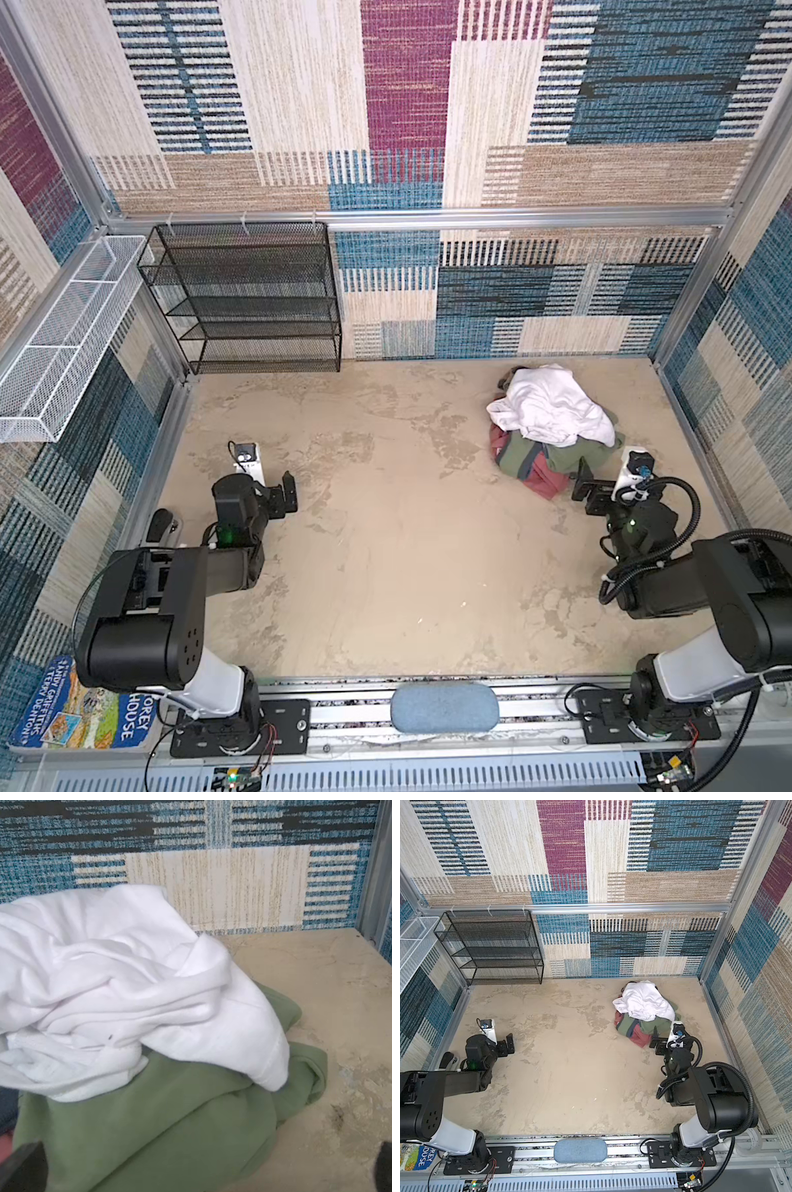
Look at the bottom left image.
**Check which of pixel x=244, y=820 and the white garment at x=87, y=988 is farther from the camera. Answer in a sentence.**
Of pixel x=244, y=820 and the white garment at x=87, y=988, the more remote from the camera is pixel x=244, y=820.

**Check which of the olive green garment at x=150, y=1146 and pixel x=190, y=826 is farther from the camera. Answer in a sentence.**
Of the olive green garment at x=150, y=1146 and pixel x=190, y=826, the more remote from the camera is pixel x=190, y=826.

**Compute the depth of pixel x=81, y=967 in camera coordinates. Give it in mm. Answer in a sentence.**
Seen from the camera, pixel x=81, y=967 lies at a depth of 184 mm.

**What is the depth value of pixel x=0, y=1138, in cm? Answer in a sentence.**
In this image, the depth of pixel x=0, y=1138 is roughly 18.1 cm.

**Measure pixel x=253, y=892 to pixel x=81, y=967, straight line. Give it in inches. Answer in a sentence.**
A string stretched from pixel x=253, y=892 to pixel x=81, y=967 would measure 14.1 in.

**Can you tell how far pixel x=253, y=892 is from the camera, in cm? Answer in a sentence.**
Pixel x=253, y=892 is at a depth of 48.5 cm.

